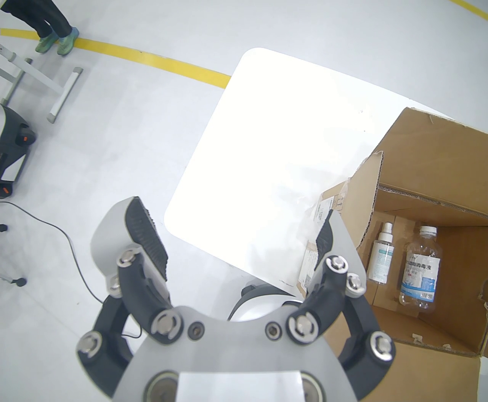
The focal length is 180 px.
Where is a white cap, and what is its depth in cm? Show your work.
Position in the image: (385, 235)
Edges: (384, 241), (389, 222)
Apparent size = √((389 - 384)² + (241 - 222)²) = 20 px
True size ≈ 4.5 cm
Distance = focal length × true size / apparent size = 180 × 4.5 / 20 = 40.5 cm
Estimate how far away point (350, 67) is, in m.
1.094
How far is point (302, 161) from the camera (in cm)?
46.7
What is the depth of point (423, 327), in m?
0.324
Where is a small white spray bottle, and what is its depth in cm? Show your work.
Position in the image: (382, 253)
Edges: (375, 281), (389, 222)
Apparent size = √((389 - 375)² + (281 - 222)²) = 61 px
True size ≈ 13.7 cm
Distance = focal length × true size / apparent size = 180 × 13.7 / 61 = 40.4 cm
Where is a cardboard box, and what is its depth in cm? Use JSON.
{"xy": [426, 173], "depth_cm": 25.0}
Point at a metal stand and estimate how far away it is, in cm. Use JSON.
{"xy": [63, 91], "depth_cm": 124.5}
